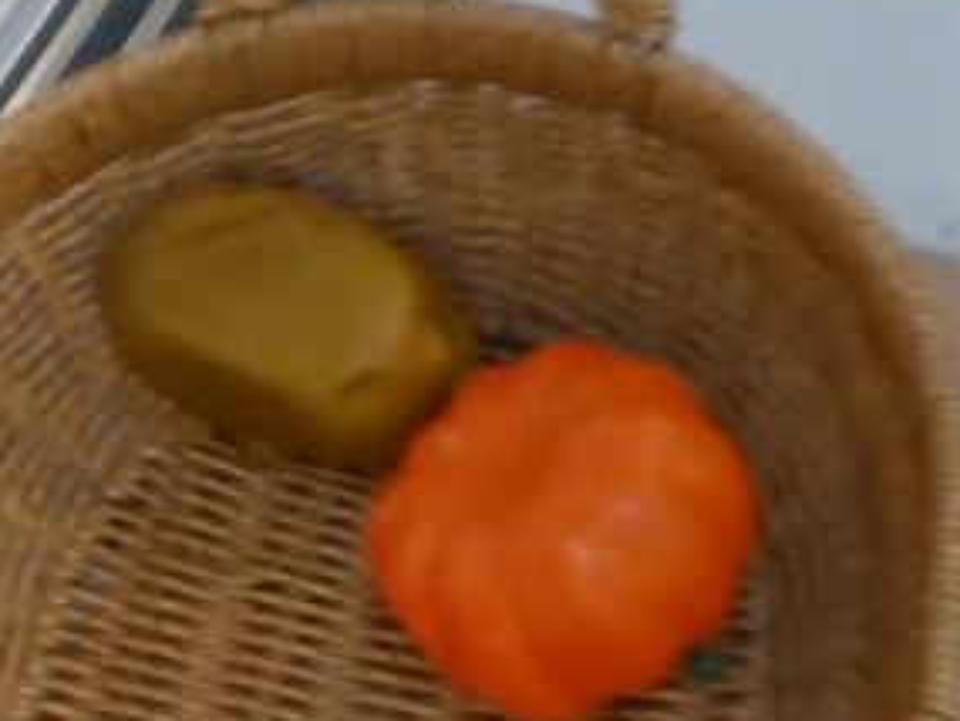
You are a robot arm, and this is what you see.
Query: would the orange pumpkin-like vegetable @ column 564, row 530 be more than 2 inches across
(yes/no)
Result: yes
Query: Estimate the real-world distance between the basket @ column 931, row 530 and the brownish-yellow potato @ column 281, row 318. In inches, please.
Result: 5.8 inches
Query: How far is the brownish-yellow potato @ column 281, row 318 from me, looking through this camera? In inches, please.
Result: 17.3 inches
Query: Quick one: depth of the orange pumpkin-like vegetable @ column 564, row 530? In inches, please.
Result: 15.7 inches
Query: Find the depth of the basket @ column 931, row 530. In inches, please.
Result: 15.1 inches
